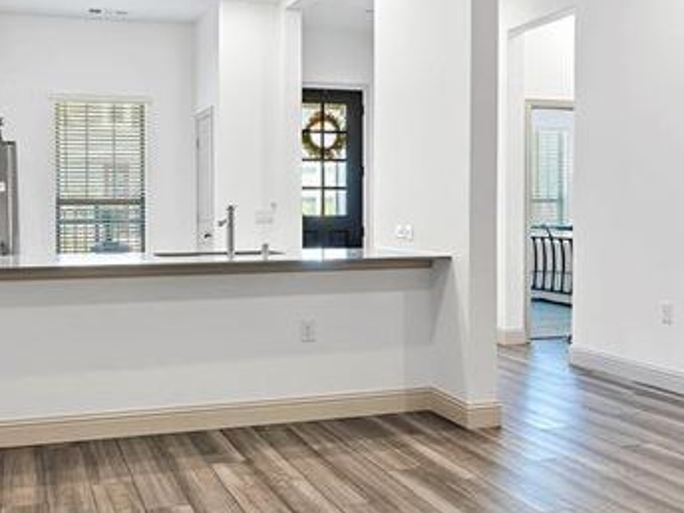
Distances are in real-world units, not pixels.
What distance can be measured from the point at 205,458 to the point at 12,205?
382 centimetres

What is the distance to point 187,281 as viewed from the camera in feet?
14.8

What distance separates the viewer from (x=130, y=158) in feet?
27.5

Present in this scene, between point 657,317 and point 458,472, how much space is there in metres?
2.38

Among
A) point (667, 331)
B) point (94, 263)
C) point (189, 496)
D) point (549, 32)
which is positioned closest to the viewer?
point (189, 496)

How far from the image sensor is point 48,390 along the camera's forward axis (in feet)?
14.0

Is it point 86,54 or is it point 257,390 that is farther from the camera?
point 86,54

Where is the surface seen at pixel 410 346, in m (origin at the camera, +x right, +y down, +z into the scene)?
(0.37, 0.50, 4.93)

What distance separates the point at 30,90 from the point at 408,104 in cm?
433

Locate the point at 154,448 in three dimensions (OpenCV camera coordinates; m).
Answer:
(-0.89, 0.91, 4.21)

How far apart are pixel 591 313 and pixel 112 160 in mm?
4591

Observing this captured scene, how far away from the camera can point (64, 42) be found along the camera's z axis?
809 cm

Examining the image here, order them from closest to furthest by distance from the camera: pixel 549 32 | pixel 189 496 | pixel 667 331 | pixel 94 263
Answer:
pixel 189 496 → pixel 94 263 → pixel 667 331 → pixel 549 32

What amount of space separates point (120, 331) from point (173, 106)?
446cm

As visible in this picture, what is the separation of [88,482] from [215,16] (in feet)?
15.7

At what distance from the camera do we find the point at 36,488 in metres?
3.58

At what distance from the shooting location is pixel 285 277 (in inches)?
184

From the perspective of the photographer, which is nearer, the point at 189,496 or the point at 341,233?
the point at 189,496

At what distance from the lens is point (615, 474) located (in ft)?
12.5

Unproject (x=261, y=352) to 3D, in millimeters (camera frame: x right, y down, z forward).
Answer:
(-427, 507, 4672)

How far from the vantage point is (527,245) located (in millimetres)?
7301

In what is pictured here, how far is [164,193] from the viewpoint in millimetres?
8401
